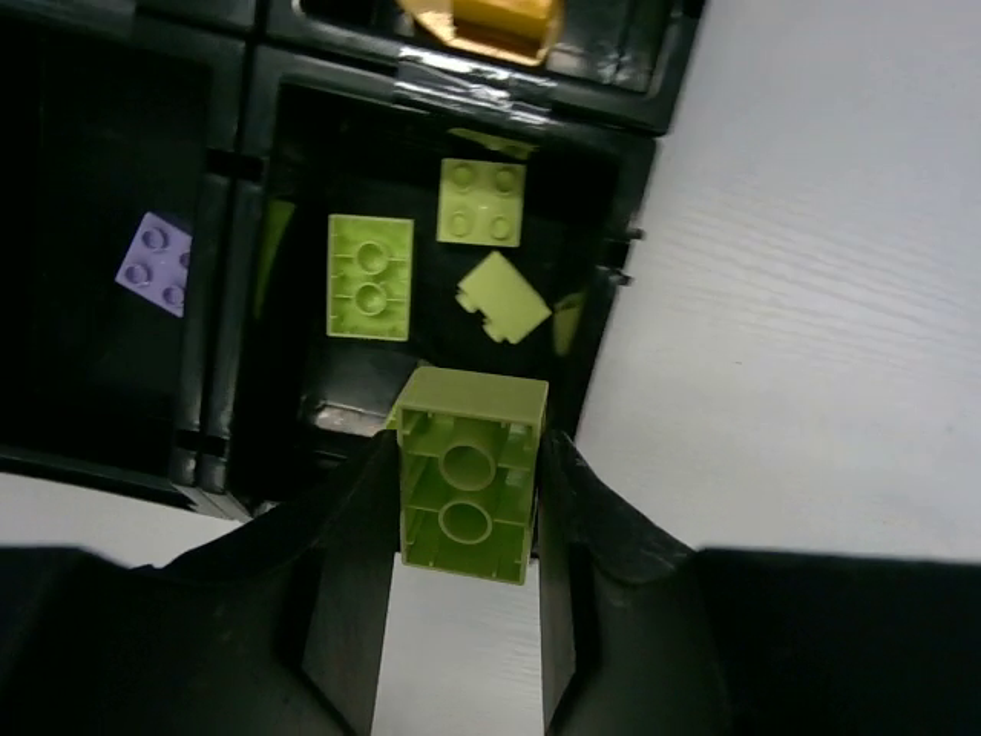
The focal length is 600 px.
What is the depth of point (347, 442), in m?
0.272
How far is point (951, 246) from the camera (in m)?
0.252
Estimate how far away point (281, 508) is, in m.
0.095
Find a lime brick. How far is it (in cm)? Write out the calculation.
Position in the image: (468, 494)
Opposite edges: (450, 570), (471, 374)
Span in pixels = sqrt((471 - 450)^2 + (570 - 374)^2) = 197 px
Actual span: about 4.8 cm
Depth = focal length * actual span / span in pixels = 600 * 4.8 / 197 = 14.6 cm
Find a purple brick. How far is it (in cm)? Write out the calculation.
Position in the image: (155, 261)
Opposite edges: (147, 299), (180, 228)
Span in pixels = sqrt((180 - 147)^2 + (299 - 228)^2) = 78 px
Actual span: about 3.1 cm
Depth = focal length * actual span / span in pixels = 600 * 3.1 / 78 = 23.8 cm
